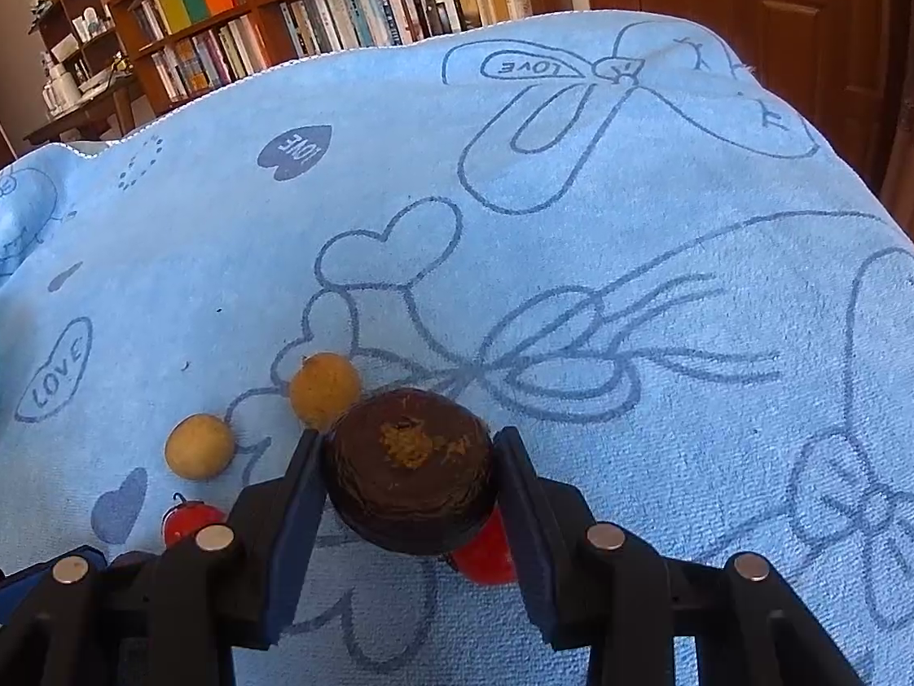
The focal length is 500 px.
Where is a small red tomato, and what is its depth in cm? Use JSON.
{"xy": [485, 560], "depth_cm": 11.9}
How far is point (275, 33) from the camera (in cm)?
129.5
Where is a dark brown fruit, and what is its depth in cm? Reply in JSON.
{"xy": [412, 487], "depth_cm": 10.3}
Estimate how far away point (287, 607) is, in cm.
7.4
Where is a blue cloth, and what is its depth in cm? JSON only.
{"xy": [570, 226], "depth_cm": 22.3}
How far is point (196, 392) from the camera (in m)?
0.21
